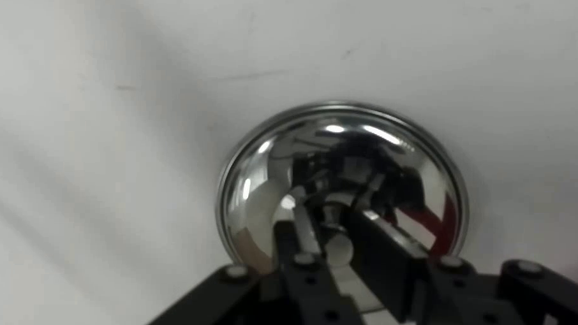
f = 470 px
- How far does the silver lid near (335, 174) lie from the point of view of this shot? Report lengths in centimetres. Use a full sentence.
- Looking through the camera, the silver lid near (335, 174) is about 17.0 centimetres away.
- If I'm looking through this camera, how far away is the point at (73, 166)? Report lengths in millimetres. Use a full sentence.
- In this image, the depth of the point at (73, 166) is roughly 186 millimetres.
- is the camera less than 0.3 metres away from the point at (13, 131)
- Yep
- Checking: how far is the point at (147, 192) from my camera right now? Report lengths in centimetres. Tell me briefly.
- The point at (147, 192) is at a depth of 18.8 centimetres.
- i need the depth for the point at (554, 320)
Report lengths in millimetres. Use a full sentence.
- Seen from the camera, the point at (554, 320) lies at a depth of 112 millimetres.
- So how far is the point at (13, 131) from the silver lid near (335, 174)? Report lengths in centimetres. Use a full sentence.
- In the real scene, the point at (13, 131) and the silver lid near (335, 174) are separated by 12.9 centimetres, point to point.
